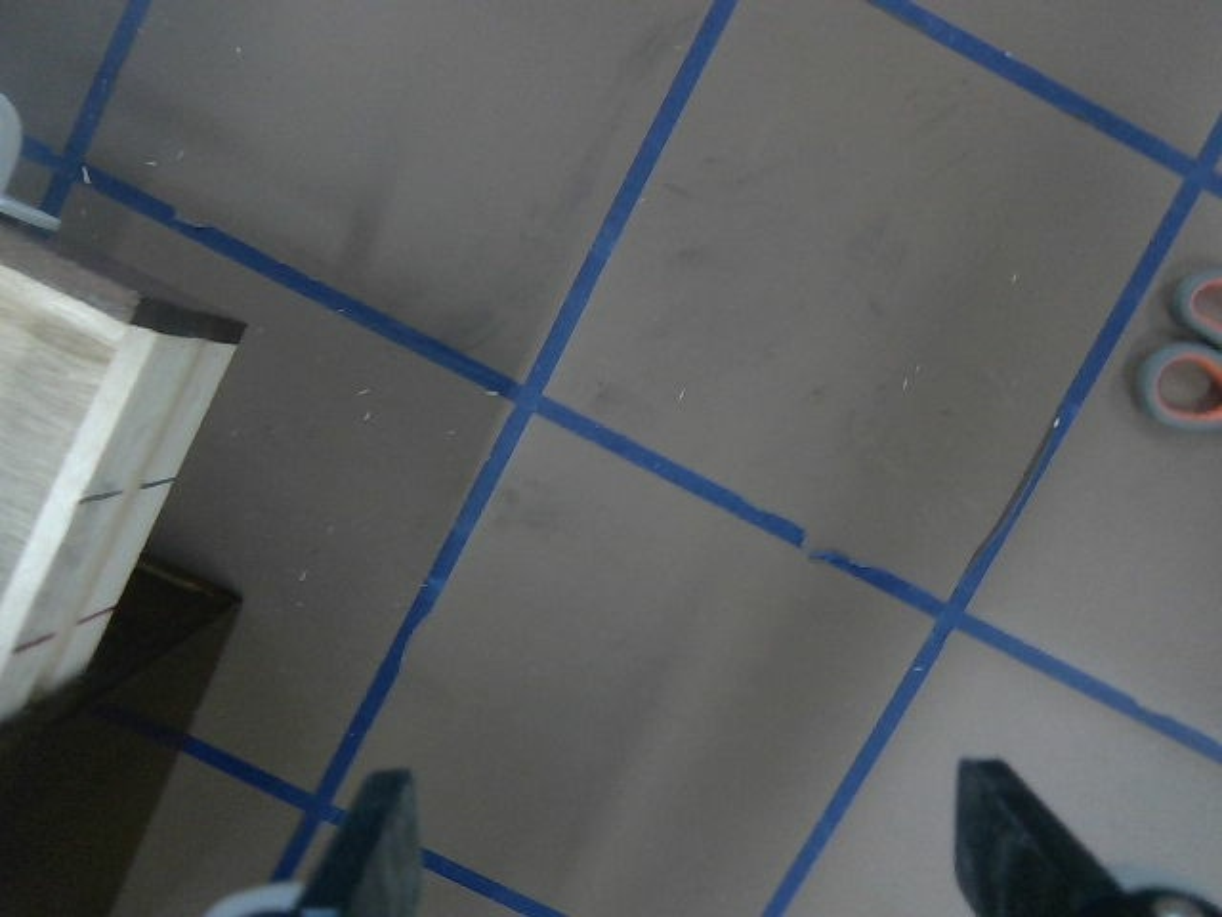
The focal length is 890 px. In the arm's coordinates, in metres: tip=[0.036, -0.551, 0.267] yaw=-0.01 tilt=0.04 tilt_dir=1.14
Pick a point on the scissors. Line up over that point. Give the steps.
Scissors: pixel (1180, 358)
Going straight down, the gripper lands at: (635, 539)
Gap right in the picture ~ 0.262 m
Gap up in the picture ~ 0.082 m
Picture right, in the arm's axes = (cos(yaw), sin(yaw)) = (cos(-0.01), sin(-0.01)) = (1.000, -0.010)
Picture up, in the arm's axes = (-sin(yaw), cos(yaw)) = (0.010, 1.000)
Move = gap right * picture right + gap up * picture up = 0.262 * (1.000, -0.010) + 0.082 * (0.010, 1.000) = (0.263, 0.079) m
Goal = tip + move = (0.036, -0.551) + (0.263, 0.079) = (0.299, -0.472) m
Distance to move = sqrt(0.263**2 + 0.079**2) = 0.275 m
Already lined up (within 0.02 m)? 0.275 >= 0.02, so no
